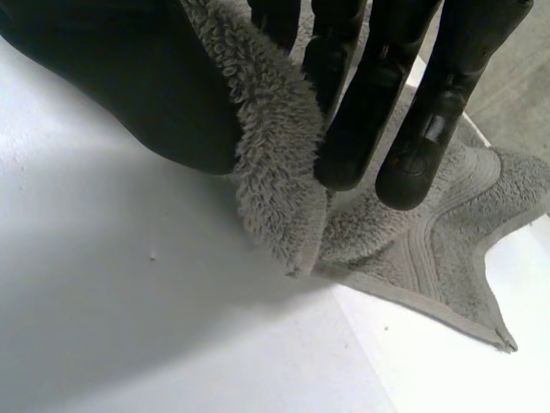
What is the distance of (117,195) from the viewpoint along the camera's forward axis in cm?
15.6

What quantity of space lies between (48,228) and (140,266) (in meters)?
0.033

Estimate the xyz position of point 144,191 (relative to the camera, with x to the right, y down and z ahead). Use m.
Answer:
(-0.054, -0.006, 0.163)

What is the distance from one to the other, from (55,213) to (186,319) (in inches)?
2.36

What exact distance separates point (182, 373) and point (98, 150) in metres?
0.094

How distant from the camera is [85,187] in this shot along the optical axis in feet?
0.494

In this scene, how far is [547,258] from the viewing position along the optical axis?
1.602ft

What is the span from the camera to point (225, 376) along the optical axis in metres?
0.141

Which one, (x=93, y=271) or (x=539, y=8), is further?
(x=539, y=8)

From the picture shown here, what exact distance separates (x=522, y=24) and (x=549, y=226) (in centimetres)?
30.4

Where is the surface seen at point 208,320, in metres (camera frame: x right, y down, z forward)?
(-0.025, 0.043, 0.149)

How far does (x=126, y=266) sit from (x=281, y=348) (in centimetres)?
6.8

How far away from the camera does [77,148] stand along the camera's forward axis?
15.8 cm

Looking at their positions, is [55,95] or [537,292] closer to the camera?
[55,95]

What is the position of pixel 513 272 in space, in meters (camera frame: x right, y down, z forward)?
(0.256, 0.070, 0.418)

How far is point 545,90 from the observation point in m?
0.566

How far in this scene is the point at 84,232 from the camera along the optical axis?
14.1 cm

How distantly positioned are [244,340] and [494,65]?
63.9cm

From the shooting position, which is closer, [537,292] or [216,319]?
[216,319]

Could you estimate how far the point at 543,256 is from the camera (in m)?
0.483

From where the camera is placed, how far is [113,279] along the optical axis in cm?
13.7
